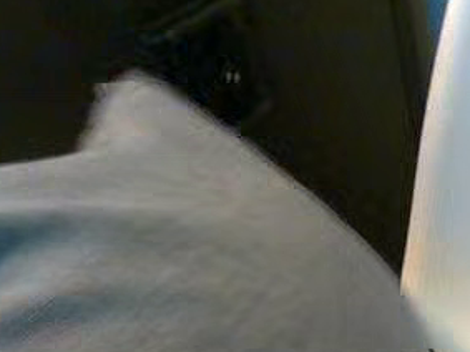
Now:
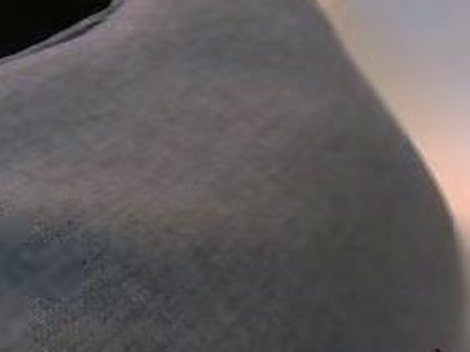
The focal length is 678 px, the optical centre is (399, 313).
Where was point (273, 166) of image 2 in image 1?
out of view
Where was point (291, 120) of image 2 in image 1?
out of view
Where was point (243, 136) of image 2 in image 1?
out of view
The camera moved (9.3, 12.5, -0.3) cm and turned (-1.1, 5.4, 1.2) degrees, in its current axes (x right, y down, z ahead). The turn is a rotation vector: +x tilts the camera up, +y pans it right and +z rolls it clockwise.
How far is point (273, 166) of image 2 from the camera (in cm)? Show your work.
Match in image 1: out of view, so can't triangulate
Depth ≈ 20.5 cm
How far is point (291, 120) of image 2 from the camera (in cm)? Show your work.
Match in image 1: out of view, so can't triangulate
Depth ≈ 22.7 cm
